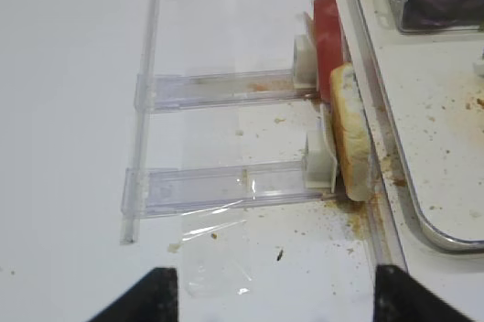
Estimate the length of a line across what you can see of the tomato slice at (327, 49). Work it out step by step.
Physical size ≈ 1.8 cm
Endpoints: (316, 50), (342, 48)
Size in the image = sqrt((342 - 316)^2 + (50 - 48)^2) = 26 px
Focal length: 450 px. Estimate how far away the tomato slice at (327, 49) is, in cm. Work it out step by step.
Distance from the camera = focal length * physical size / size in the image = 450 * 1.8 / 26 = 31.2 cm
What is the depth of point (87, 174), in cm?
33.9
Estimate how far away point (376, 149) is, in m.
0.348
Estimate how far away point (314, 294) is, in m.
0.284
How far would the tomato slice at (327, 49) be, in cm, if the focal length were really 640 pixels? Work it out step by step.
Distance from the camera = focal length * physical size / size in the image = 640 * 1.8 / 26 = 44.3 cm
